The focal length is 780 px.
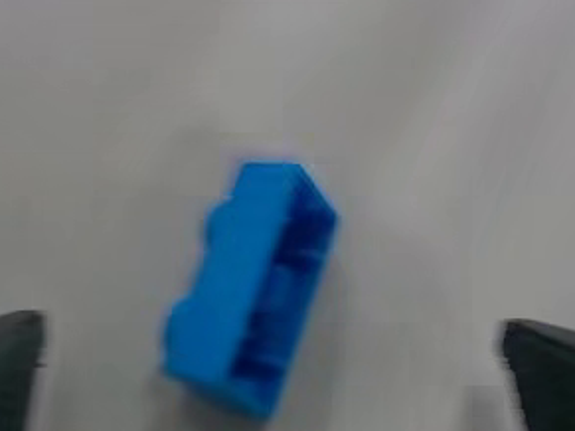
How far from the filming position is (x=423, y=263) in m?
0.115

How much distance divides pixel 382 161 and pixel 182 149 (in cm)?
3.0

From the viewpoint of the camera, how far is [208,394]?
0.102 m

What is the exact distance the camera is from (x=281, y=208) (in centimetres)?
10.6

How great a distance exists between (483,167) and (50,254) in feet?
0.216

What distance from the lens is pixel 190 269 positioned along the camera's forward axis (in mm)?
109

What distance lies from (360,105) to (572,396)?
5.7cm

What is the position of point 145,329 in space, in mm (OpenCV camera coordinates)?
(-20, 16, 105)

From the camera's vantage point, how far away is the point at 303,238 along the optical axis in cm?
11.2

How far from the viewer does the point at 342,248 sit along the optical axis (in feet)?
0.375

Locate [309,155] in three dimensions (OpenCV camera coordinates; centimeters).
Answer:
(0.3, -0.9, 12.0)

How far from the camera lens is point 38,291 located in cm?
10.6

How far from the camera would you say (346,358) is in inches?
4.24

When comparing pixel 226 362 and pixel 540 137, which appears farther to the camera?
pixel 540 137

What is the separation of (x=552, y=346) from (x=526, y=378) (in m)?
0.011

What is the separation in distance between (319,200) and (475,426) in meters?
0.037

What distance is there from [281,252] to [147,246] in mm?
19

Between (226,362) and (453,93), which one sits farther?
(453,93)

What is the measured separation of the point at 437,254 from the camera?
4.55 inches

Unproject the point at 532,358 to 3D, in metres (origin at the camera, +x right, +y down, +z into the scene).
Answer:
(0.030, 0.018, 0.099)

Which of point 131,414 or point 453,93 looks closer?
point 131,414
